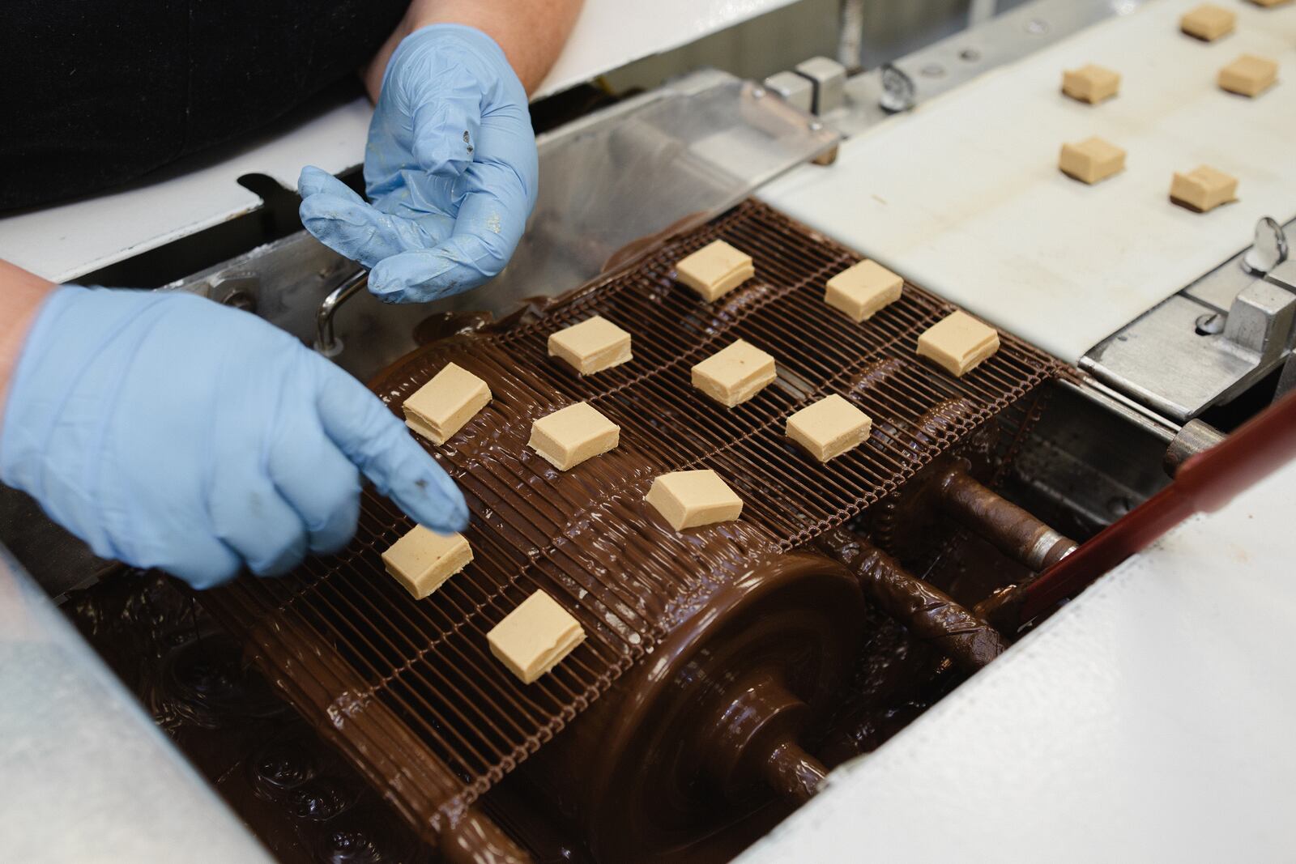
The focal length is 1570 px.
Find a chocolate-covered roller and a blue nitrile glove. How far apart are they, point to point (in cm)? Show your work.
Chocolate-covered roller: pixel (918, 604), depth ≈ 88.5 cm
Blue nitrile glove: pixel (436, 170), depth ≈ 92.5 cm
Difference across the image ≈ 37.4 cm
Depth difference = 92.5 - 88.5 = 4.0 cm
Distance = √(difference across the image² + depth difference²) = √(37.4² + 4.0²) = 37.6 cm
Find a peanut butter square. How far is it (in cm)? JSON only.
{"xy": [693, 499], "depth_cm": 81.6}
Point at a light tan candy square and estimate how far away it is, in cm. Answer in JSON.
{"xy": [535, 637], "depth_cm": 77.0}
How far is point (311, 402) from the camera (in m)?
0.758
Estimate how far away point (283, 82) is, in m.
1.033
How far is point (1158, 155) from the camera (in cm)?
114.4
